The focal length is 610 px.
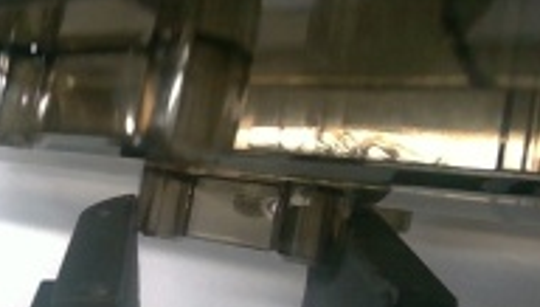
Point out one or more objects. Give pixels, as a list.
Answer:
- small drawer handle (237,215)

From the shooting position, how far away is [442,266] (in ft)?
0.38

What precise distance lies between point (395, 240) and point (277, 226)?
0.056 feet

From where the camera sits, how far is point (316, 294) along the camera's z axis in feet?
0.31

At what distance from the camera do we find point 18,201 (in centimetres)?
18.7

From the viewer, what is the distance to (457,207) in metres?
0.12

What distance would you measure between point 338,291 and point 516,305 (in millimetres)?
53

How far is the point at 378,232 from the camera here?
9.1 centimetres

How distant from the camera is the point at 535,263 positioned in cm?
12.2

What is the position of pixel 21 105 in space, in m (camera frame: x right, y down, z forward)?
(-0.024, -0.005, 0.056)

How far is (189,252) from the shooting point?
156mm

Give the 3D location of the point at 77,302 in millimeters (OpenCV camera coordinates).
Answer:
(-22, 17, 65)

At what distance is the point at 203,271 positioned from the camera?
0.15 metres
